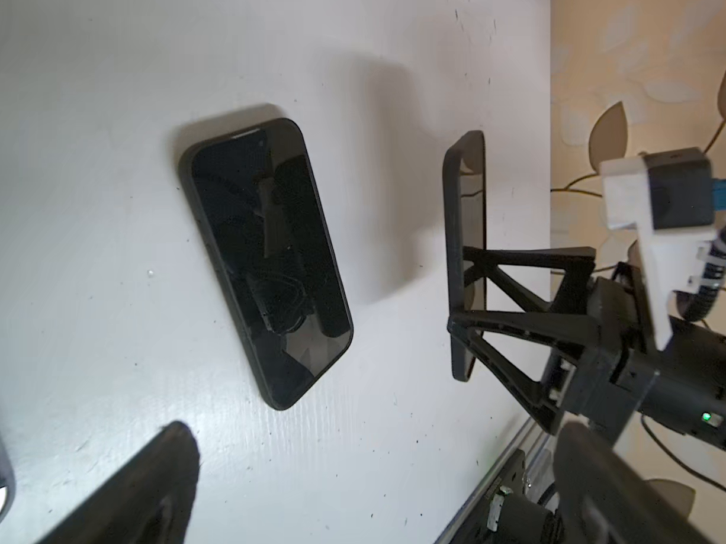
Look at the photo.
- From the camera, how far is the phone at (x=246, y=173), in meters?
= 0.21
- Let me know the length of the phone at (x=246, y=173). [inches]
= 6
